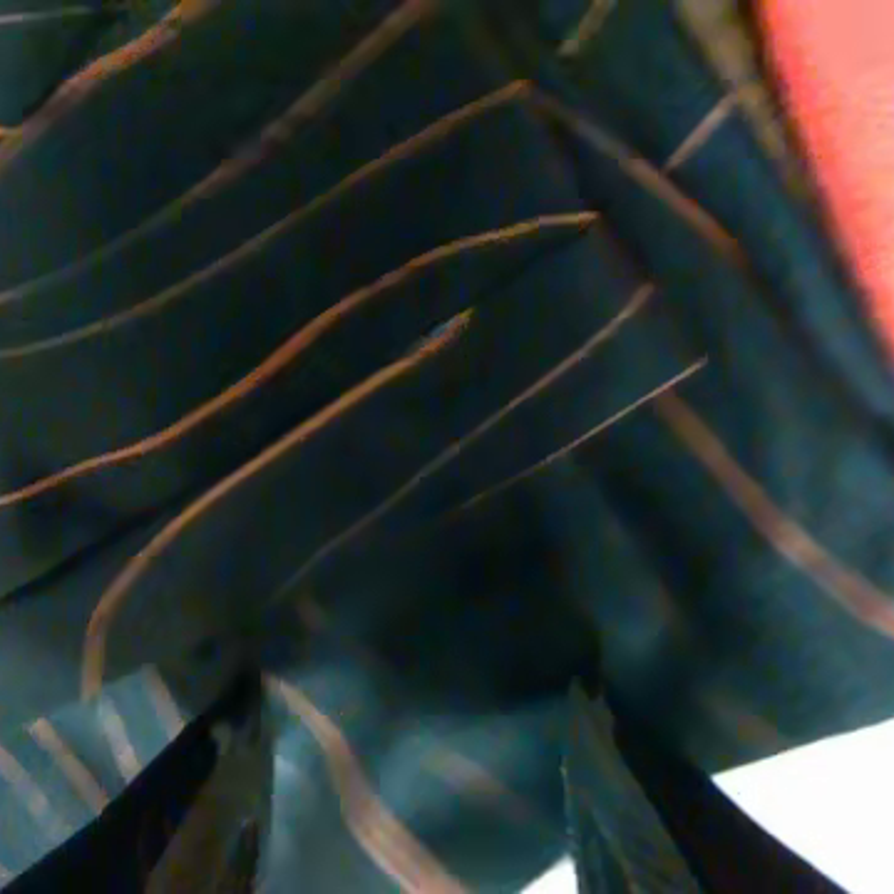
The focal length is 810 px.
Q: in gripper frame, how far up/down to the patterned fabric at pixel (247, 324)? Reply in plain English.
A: The up/down offset of the patterned fabric at pixel (247, 324) from the tool axis, in the end effector's frame, is 0.048 metres up.
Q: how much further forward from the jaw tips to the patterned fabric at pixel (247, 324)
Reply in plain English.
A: The approach-axis offset between the TCP and the patterned fabric at pixel (247, 324) is 0.009 metres.
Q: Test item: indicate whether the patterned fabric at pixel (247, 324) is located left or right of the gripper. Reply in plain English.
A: The lateral correction needed for the patterned fabric at pixel (247, 324) is to the left.
